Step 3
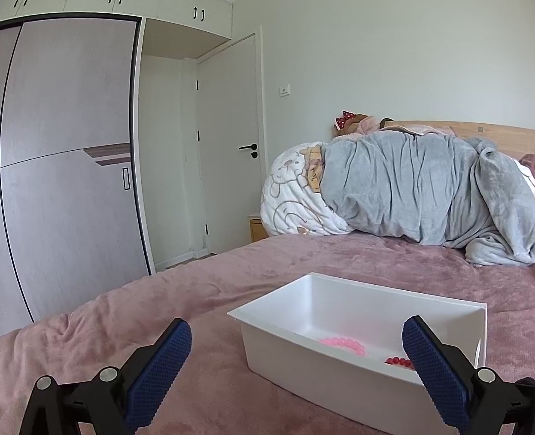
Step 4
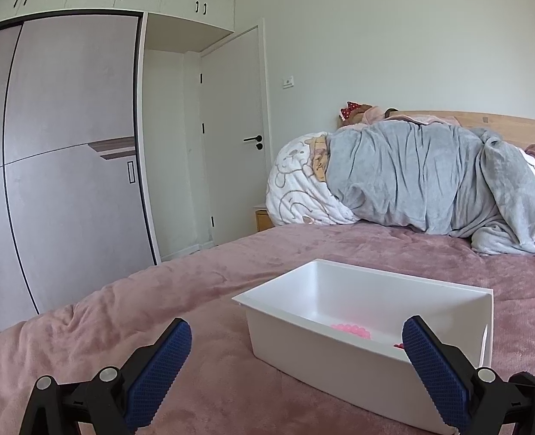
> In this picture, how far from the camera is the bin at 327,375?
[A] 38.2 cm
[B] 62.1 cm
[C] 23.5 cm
[C]
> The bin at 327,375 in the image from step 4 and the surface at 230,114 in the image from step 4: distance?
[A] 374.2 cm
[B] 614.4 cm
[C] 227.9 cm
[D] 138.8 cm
[C]
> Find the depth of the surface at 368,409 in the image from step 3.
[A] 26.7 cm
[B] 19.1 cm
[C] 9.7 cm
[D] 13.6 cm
[B]
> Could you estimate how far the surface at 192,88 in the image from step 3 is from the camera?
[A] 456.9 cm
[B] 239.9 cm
[B]
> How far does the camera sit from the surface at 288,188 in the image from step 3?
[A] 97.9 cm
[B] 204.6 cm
[A]
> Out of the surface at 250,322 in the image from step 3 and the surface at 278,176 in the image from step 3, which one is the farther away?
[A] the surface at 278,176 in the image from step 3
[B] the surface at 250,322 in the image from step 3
[A]
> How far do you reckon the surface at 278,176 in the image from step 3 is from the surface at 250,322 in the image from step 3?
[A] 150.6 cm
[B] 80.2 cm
[B]
